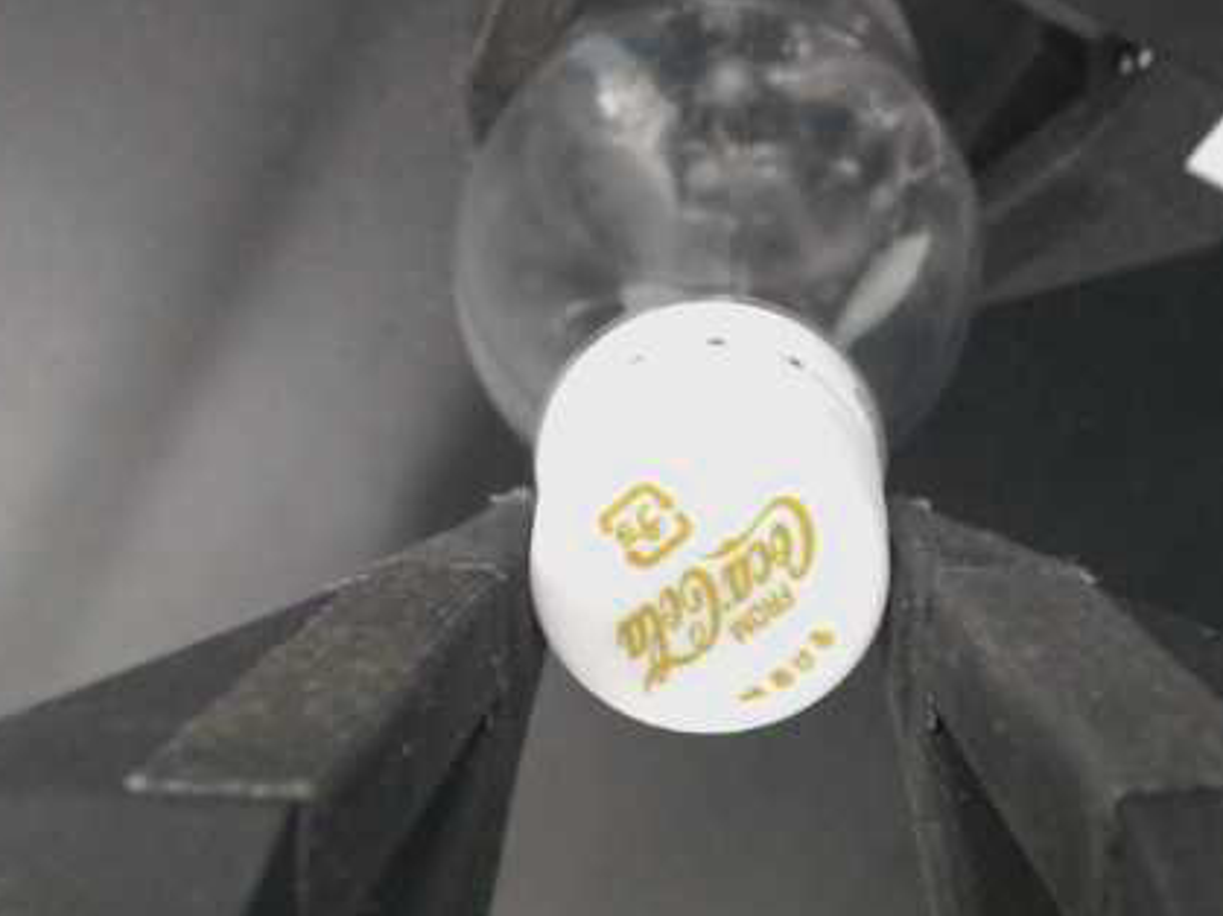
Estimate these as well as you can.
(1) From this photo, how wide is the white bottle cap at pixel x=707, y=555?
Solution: 2.8 cm
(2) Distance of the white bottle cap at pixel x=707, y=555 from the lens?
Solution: 15.0 cm
